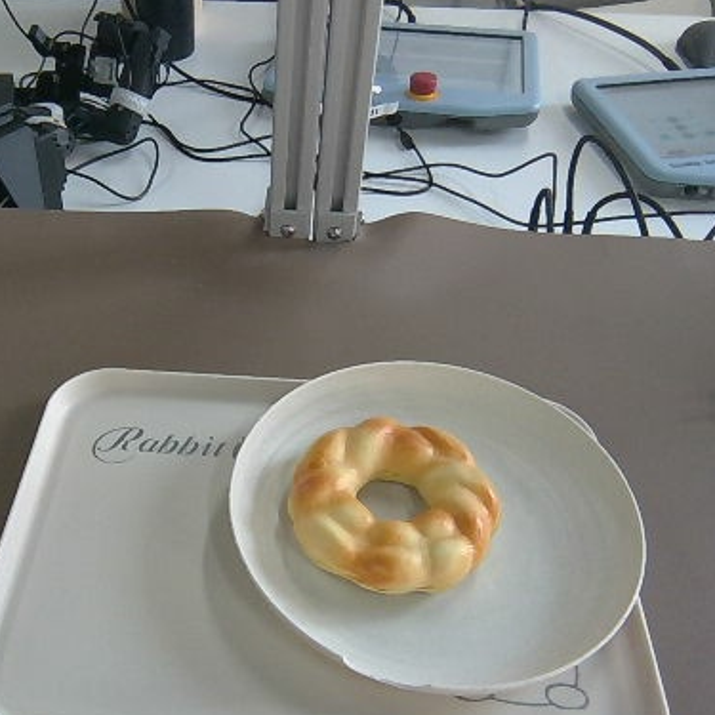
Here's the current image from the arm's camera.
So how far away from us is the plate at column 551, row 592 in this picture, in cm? 42.5
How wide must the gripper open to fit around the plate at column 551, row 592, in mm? 199
